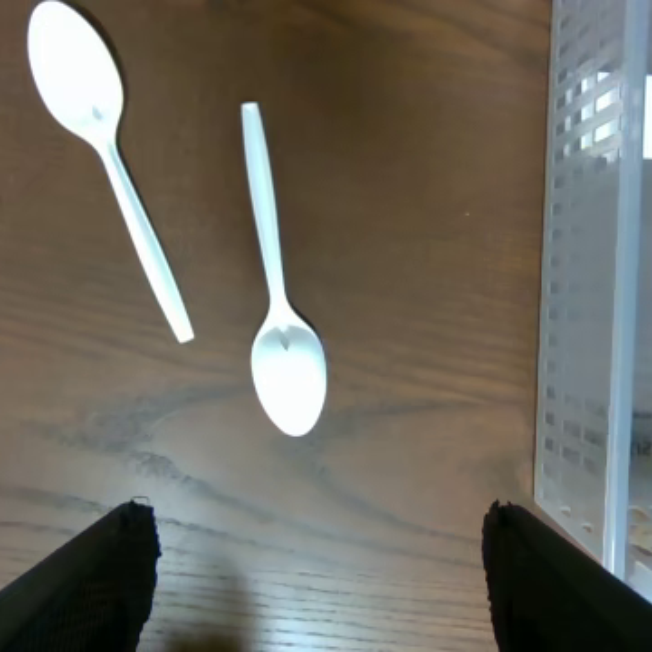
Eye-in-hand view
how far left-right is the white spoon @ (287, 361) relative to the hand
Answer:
left by 0.5 inches
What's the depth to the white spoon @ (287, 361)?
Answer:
11.8 inches
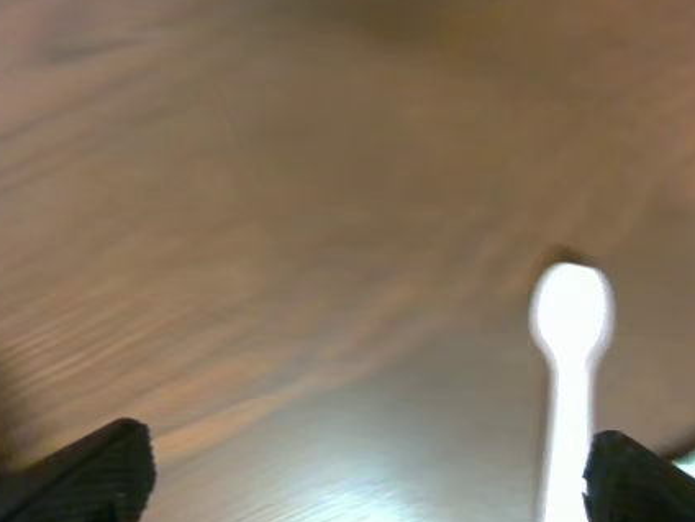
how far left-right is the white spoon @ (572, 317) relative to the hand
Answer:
right by 4.5 inches
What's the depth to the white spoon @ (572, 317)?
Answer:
11.5 inches
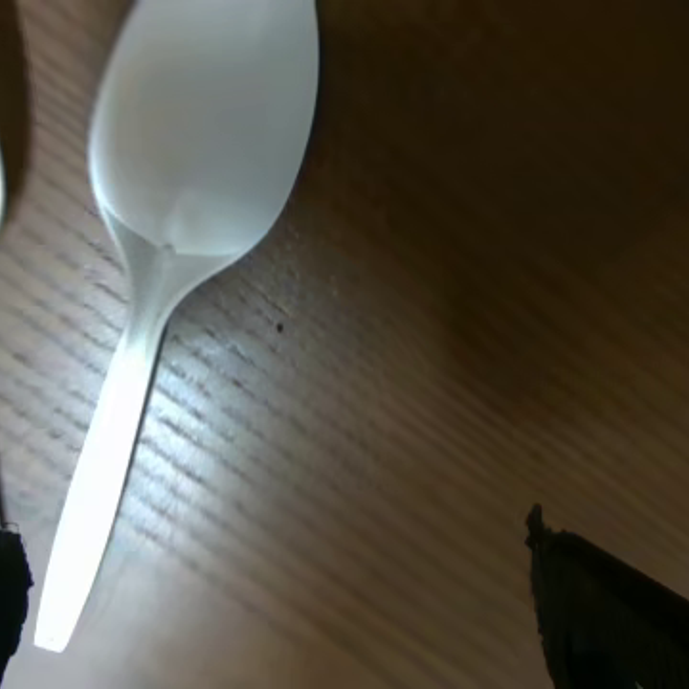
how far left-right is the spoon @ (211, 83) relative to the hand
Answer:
left by 0.4 inches
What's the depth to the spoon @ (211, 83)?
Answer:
4.4 inches
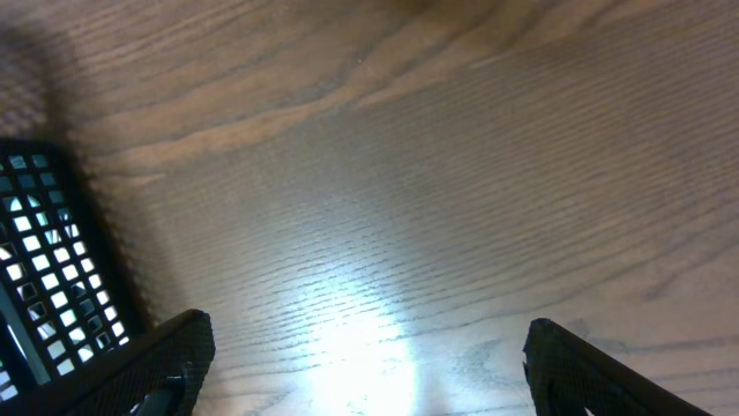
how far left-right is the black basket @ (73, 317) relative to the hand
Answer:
left by 7.1 inches
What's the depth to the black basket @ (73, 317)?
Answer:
8.9 inches
